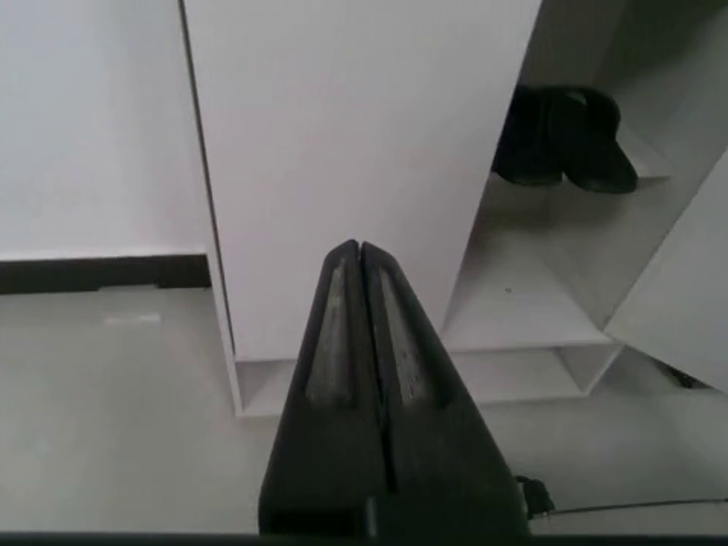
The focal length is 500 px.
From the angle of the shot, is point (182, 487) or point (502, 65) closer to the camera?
point (502, 65)

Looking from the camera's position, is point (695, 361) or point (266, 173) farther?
point (695, 361)

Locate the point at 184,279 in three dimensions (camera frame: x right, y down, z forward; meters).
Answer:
(-0.277, 0.011, 0.738)

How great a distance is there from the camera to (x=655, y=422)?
2.268 feet

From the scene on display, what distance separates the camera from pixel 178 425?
60.4 cm

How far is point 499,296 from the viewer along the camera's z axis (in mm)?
641

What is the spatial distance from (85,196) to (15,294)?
0.22m

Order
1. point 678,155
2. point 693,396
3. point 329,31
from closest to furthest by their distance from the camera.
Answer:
point 329,31 → point 678,155 → point 693,396

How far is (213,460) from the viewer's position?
58.0 cm

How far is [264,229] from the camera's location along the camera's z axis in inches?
17.66

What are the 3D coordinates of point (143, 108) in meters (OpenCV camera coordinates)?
(-0.260, -0.194, 0.559)

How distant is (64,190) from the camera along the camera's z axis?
61.6 cm

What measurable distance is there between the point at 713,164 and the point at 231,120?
1.392 feet

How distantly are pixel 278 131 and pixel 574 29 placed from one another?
0.43m

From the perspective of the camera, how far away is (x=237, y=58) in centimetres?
34.2

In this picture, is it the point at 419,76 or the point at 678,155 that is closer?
the point at 419,76

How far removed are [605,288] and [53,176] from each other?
2.291 feet

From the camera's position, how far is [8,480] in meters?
0.53

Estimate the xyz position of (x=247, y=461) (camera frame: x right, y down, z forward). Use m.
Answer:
(-0.141, 0.229, 0.582)

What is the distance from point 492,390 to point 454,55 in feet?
1.50

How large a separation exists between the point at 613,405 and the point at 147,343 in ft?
2.15

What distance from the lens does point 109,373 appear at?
641 mm

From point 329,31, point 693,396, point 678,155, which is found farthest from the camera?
point 693,396
